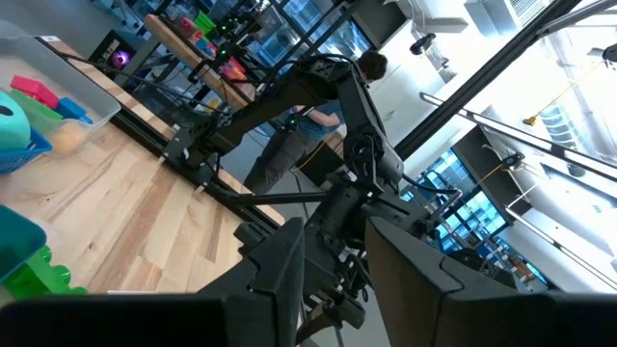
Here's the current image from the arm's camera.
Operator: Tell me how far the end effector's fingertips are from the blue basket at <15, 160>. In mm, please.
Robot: 441 millimeters
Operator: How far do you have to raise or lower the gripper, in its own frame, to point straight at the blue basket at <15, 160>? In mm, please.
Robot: 51 millimeters down
